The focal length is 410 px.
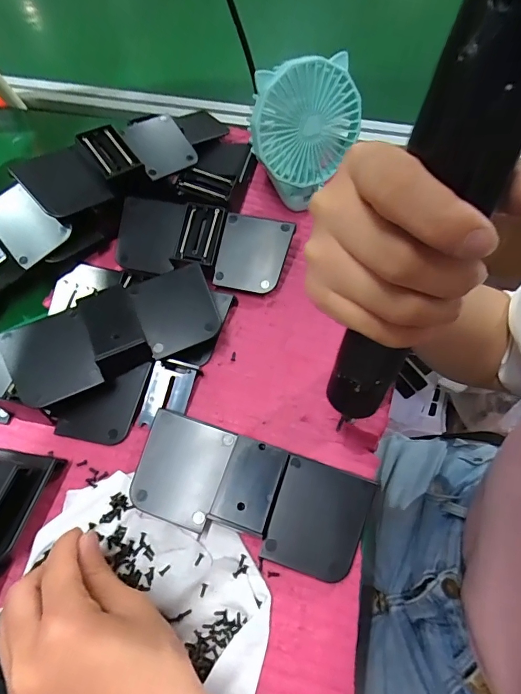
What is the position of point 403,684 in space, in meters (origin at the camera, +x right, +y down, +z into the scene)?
(0.144, 0.339, 0.416)

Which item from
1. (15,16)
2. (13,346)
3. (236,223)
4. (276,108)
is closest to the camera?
(13,346)

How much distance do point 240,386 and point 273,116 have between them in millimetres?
229

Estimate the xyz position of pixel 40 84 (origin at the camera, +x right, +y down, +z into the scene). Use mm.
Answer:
(-296, -353, 558)

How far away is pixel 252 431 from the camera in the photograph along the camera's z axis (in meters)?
0.329

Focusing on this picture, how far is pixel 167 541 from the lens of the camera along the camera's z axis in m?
0.289

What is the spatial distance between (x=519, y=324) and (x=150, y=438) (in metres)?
0.283

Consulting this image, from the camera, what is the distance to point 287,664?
0.259 meters

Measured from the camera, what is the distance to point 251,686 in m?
0.251

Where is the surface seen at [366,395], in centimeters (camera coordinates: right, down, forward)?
(5.8, 2.7, 22.9)

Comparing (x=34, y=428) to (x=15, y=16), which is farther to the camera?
(x=15, y=16)

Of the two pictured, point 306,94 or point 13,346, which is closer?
point 13,346

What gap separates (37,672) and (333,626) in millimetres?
171

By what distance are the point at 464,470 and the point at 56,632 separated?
407 millimetres

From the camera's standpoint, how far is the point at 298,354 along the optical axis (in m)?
0.358

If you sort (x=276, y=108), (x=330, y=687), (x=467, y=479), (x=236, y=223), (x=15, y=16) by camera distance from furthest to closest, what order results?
(x=15, y=16), (x=467, y=479), (x=236, y=223), (x=276, y=108), (x=330, y=687)

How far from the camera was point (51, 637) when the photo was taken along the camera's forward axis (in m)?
0.192

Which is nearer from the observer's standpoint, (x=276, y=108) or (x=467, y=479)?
(x=276, y=108)

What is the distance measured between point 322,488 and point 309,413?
6.2 cm

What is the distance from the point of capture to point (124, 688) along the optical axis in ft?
0.628

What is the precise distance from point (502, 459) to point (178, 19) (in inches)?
49.22

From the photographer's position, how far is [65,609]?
200 millimetres

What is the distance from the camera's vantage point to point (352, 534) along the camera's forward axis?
0.915 feet
